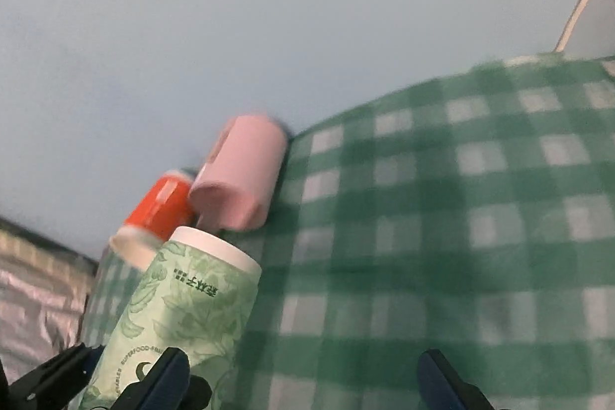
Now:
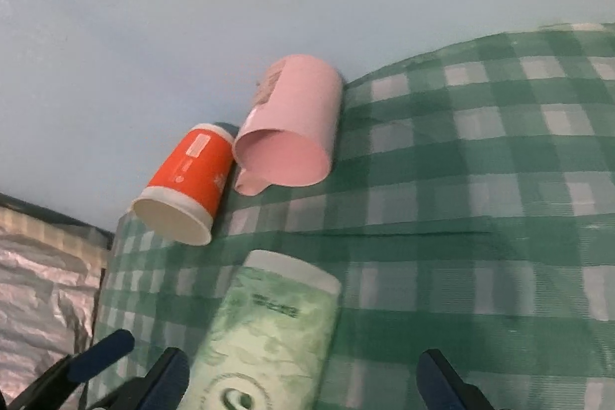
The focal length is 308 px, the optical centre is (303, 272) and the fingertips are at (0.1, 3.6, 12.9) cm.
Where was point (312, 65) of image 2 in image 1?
[256, 125]
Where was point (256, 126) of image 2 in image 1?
[205, 179]
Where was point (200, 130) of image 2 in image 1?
[169, 177]
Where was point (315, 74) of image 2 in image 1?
[258, 133]
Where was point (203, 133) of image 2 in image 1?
[171, 180]
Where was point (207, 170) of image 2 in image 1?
[173, 213]
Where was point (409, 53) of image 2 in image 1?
[347, 106]
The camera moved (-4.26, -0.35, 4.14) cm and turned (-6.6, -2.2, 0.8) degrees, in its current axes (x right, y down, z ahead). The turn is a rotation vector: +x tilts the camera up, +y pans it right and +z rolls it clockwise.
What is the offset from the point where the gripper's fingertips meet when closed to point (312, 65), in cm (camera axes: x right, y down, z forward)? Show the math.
In image 1: (256, 125)
Lens distortion: too large to triangulate
Depth: about 20.3 cm
Right of the camera: about 0.7 cm
Down from the camera: about -16.3 cm
Offset = (right, down, depth) - fingertips = (0.7, -16.3, 20.3) - (0.1, 3.6, 12.9) = (0.6, -19.9, 7.4) cm
Between the fingers? no
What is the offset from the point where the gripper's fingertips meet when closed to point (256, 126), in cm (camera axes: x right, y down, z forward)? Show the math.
In image 1: (205, 179)
Lens distortion: too large to triangulate
Depth: about 18.6 cm
Right of the camera: about -3.1 cm
Down from the camera: about -9.7 cm
Offset = (right, down, depth) - fingertips = (-3.1, -9.7, 18.6) - (0.1, 3.6, 12.9) = (-3.2, -13.3, 5.7) cm
Between the fingers? no
